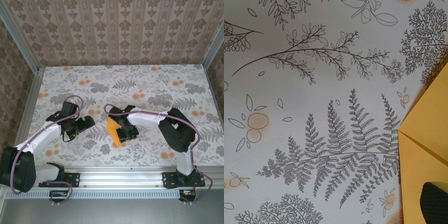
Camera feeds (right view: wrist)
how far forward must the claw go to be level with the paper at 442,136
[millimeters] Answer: 116
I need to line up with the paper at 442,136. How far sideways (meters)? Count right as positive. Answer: 0.130
